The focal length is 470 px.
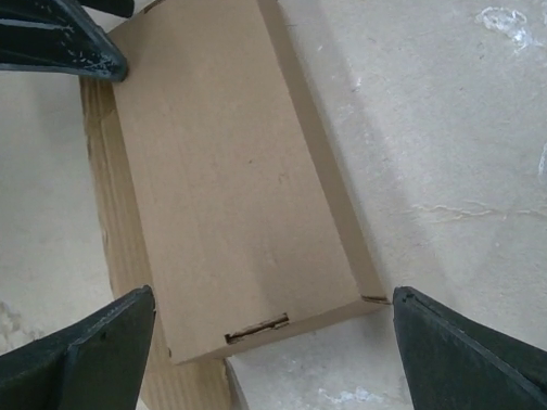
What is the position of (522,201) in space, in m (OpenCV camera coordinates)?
(0.110, -0.002, 0.205)

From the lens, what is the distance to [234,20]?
0.223 meters

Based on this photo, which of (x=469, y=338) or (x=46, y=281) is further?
(x=46, y=281)

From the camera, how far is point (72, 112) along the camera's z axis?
33.4 cm

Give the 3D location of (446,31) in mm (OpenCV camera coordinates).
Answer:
(86, -86, 232)

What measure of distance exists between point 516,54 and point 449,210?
80 mm

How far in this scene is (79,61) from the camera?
0.753ft

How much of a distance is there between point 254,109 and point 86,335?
0.134 metres

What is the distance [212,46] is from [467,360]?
184 millimetres

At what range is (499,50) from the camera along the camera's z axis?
220mm

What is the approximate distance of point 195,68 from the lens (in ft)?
0.745

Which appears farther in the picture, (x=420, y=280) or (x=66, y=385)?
(x=420, y=280)

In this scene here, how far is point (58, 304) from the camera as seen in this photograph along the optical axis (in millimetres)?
307

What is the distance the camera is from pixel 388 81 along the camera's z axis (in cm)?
24.1

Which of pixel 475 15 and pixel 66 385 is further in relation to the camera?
pixel 475 15

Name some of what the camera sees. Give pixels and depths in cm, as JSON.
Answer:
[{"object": "box", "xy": [233, 165], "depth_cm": 20.9}]

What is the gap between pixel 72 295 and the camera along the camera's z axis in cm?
30.3

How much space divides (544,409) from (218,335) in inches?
5.81
